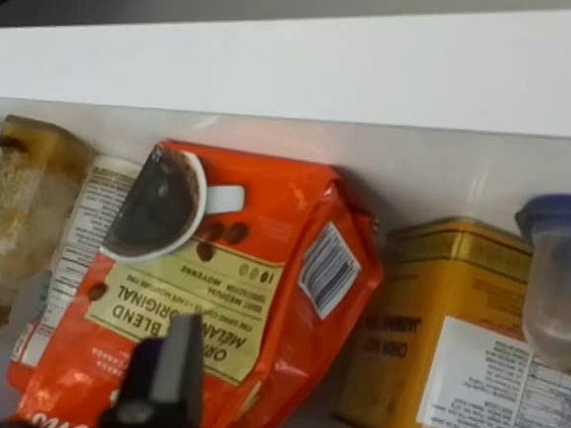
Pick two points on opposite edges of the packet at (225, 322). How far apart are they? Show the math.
Physical size ≈ 11.4 cm
Opposite edges: (100, 255), (323, 375)
Size in the image = √((323 − 100)² + (375 − 255)²) = 253 px
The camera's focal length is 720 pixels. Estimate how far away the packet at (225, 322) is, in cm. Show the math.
Distance = focal length × physical size ÷ size in the image = 720 × 11.4 ÷ 253 = 32.4 cm
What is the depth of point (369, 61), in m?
0.245
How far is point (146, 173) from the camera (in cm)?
33.5
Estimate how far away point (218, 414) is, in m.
0.273
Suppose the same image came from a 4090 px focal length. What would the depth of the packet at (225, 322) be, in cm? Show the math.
Distance = focal length × physical size ÷ size in the image = 4090 × 11.4 ÷ 253 = 184.3 cm
